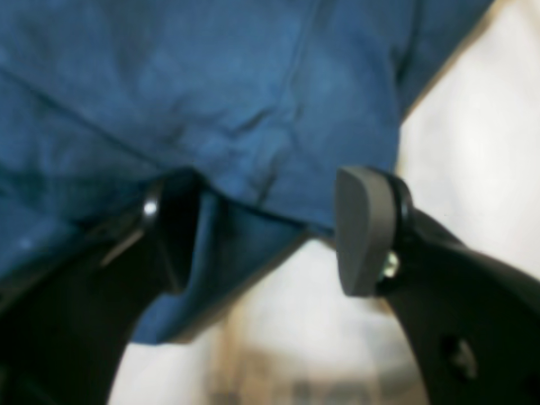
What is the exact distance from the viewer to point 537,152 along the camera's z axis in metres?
0.211

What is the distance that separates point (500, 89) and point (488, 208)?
0.085 meters

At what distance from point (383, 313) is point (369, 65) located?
0.134m

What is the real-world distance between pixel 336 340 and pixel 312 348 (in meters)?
0.014

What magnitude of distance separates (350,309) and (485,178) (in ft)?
0.422

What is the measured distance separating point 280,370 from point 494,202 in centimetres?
17.3

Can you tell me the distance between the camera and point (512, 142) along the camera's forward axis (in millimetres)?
208

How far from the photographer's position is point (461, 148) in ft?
0.661

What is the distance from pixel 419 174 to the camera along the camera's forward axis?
0.197m

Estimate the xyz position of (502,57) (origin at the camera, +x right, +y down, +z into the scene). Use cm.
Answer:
(16.4, -10.3, 21.5)

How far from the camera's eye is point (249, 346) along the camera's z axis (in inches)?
6.22

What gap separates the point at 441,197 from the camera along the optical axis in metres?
0.196

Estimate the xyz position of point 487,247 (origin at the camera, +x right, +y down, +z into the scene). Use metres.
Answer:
(0.141, 0.029, 0.196)

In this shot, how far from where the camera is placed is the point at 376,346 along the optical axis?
167mm

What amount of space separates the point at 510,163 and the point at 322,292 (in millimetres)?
159

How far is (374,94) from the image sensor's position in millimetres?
160

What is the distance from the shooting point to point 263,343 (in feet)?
0.522

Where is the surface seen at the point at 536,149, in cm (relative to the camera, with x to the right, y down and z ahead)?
(18.5, -3.7, 21.1)
